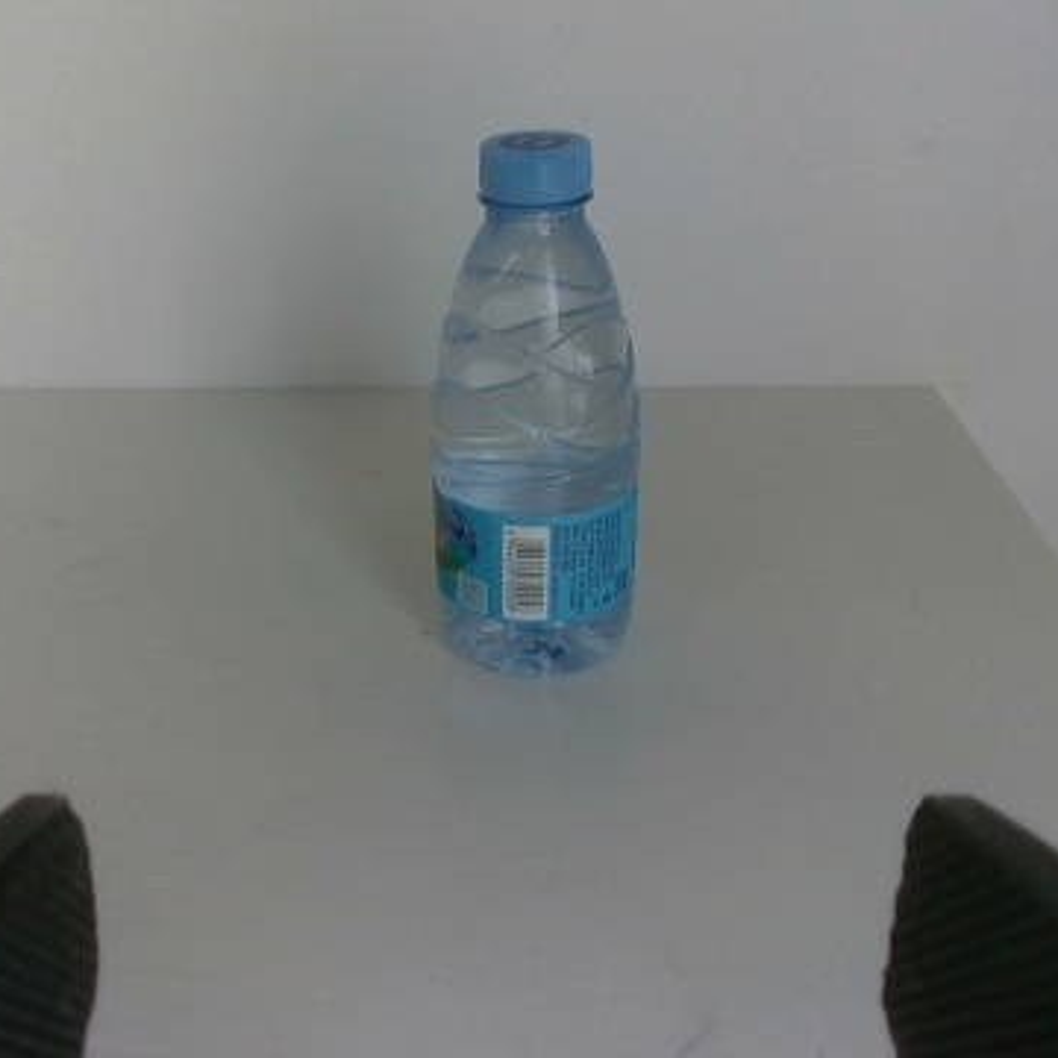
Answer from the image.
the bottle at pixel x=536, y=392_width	6 cm
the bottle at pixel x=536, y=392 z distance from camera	37 cm
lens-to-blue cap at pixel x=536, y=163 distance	35 cm
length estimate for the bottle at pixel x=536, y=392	16 cm
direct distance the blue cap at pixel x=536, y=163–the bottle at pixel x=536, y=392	6 cm
